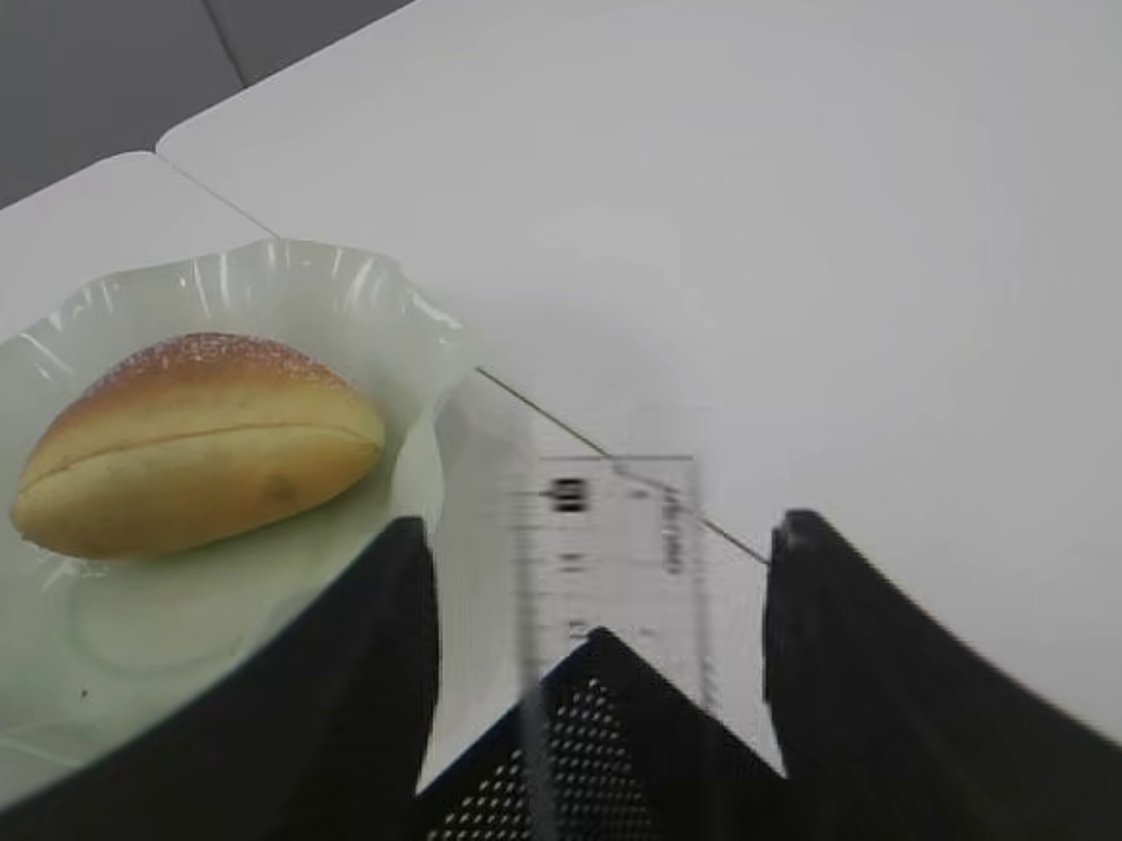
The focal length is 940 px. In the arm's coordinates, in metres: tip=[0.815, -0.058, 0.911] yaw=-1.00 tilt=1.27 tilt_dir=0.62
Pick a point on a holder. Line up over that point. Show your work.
Holder: at (620, 764)
Where the gripper would land: (636, 694)
Gap right in the picture: about -0.006 m
Gap up in the picture: about 0.000 m
Picture right, in the arm's axes = (cos(yaw), sin(yaw)) = (cos(-1.00), sin(-1.00)) = (0.540, -0.841)
Picture up, in the arm's axes = (-sin(yaw), cos(yaw)) = (0.841, 0.540)
Move = gap right * picture right + gap up * picture up = -0.006 * (0.540, -0.841) + 0.000 * (0.841, 0.540) = (-0.003, 0.005) m
Goal = tip + move = (0.815, -0.058) + (-0.003, 0.005) = (0.812, -0.053) m
Distance to move = sqrt((-0.003)^2 + 0.005^2) = 0.006 m
Lined up already (within 0.02 m)? 0.006 < 0.02, so yes
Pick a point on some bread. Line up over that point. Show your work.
Bread: at (199, 439)
Where the gripper would land: (636, 694)
Gap right in the picture: about -0.140 m
Gap up in the picture: about 0.132 m
Picture right, in the arm's axes = (cos(yaw), sin(yaw)) = (cos(-1.00), sin(-1.00)) = (0.540, -0.841)
Picture up, in the arm's axes = (-sin(yaw), cos(yaw)) = (0.841, 0.540)
Move = gap right * picture right + gap up * picture up = -0.140 * (0.540, -0.841) + 0.132 * (0.841, 0.540) = (0.035, 0.189) m
Goal = tip + move = (0.815, -0.058) + (0.035, 0.189) = (0.850, 0.131) m
Distance to move = sqrt(0.035^2 + 0.189^2) = 0.192 m
Lined up already (within 0.02 m)? 0.192 >= 0.02, so no
